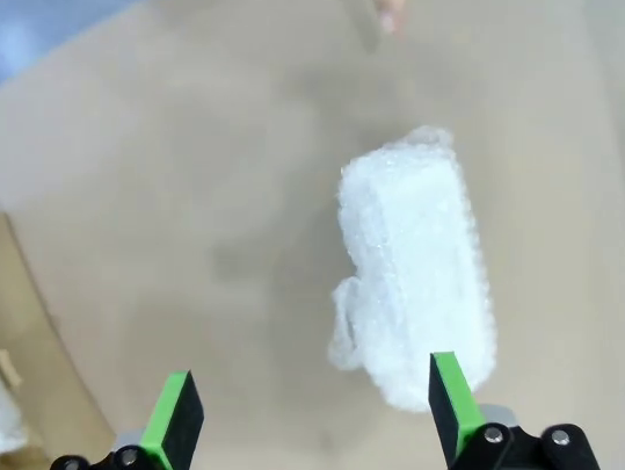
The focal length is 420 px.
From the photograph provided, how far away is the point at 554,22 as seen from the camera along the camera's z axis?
10.54 inches

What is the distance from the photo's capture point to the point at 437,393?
124mm

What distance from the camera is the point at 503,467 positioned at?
3.25 inches

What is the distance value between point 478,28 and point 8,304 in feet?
1.372

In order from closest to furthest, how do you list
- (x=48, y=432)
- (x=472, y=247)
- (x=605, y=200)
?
1. (x=472, y=247)
2. (x=48, y=432)
3. (x=605, y=200)

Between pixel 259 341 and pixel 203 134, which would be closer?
pixel 203 134

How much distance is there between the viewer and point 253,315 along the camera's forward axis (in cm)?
30.9

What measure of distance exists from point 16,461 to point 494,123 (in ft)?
1.826

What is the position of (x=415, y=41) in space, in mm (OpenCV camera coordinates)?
(74, -140, 276)

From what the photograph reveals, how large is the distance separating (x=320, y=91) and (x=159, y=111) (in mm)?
119

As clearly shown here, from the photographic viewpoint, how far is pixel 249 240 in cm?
30.1

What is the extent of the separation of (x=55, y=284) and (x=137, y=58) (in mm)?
198

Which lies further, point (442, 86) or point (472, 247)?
point (442, 86)

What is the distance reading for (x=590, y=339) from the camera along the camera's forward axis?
1.002 ft

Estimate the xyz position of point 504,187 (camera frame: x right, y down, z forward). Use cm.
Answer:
(14.3, -3.6, 29.0)

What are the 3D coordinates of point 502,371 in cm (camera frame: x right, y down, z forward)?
(15.8, 11.2, 31.1)

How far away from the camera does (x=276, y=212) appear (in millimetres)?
297

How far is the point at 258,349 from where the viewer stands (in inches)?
12.34

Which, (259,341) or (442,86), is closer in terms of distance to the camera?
(442,86)

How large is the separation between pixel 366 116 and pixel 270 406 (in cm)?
23.6

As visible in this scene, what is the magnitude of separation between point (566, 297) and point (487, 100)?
17.0cm

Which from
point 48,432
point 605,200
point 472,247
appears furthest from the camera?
point 605,200

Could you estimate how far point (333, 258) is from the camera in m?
0.301
